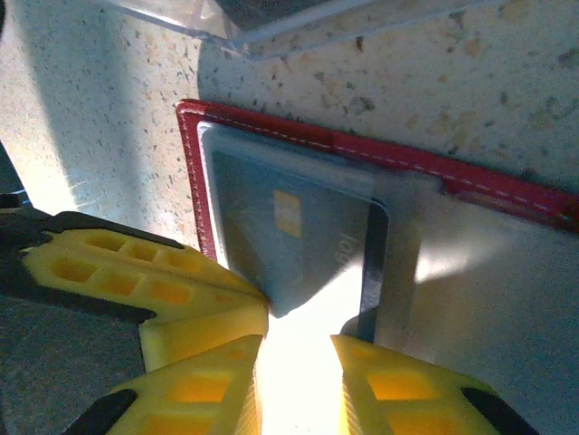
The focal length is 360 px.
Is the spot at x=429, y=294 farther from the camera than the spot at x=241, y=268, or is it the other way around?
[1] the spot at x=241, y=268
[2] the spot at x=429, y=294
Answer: 1
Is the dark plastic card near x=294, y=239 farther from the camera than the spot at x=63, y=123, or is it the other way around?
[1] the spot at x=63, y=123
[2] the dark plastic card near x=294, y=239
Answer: 1
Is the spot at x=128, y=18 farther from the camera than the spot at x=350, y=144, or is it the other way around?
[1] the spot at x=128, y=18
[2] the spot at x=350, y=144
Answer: 1
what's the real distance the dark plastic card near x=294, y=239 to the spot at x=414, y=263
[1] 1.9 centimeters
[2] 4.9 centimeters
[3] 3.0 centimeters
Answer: 3
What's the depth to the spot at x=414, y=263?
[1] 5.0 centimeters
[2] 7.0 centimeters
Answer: 2
